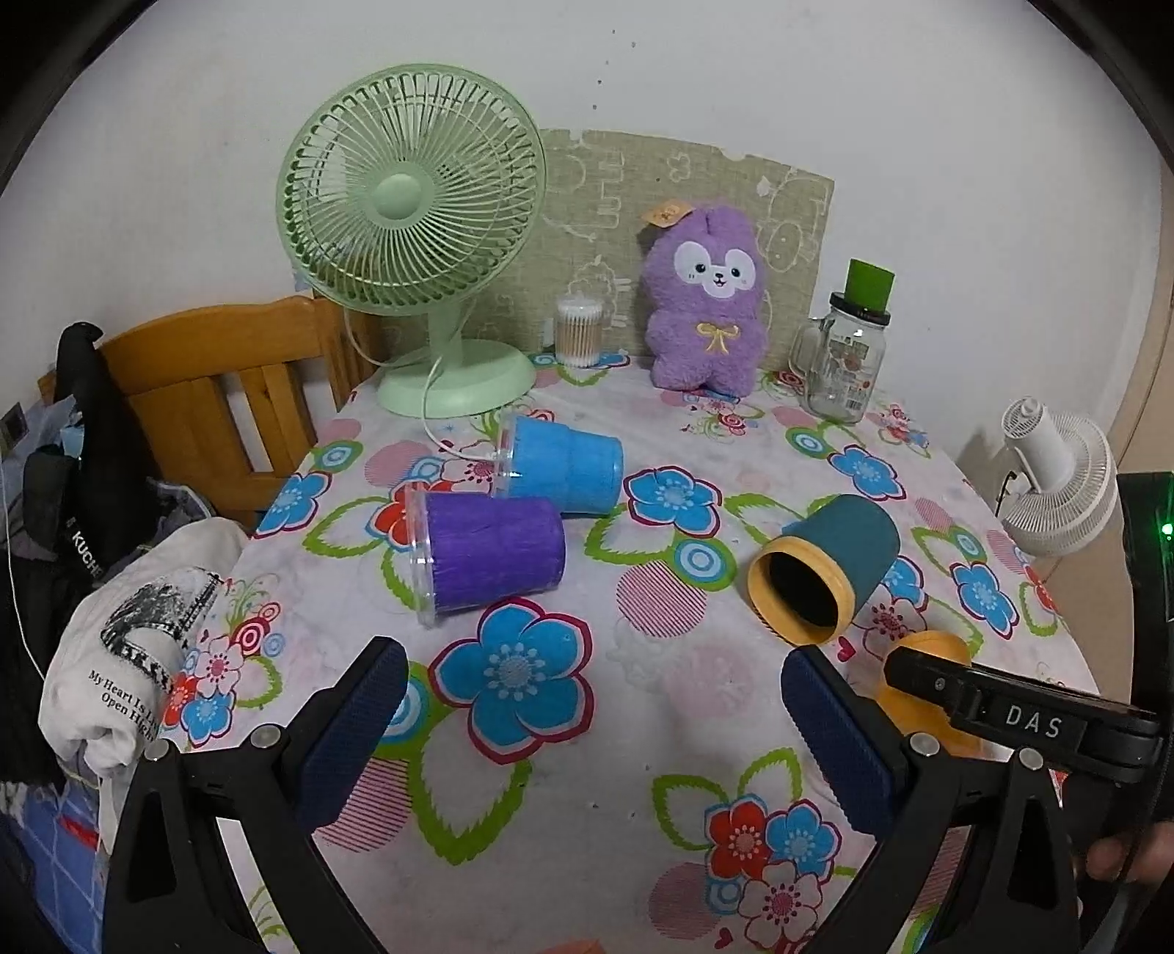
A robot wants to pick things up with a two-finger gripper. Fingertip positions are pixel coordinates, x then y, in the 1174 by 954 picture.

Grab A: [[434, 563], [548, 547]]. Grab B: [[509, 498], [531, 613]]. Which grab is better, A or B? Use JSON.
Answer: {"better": "B", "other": "too_narrow"}

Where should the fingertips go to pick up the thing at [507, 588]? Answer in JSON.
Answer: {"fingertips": [[406, 567], [576, 542]]}

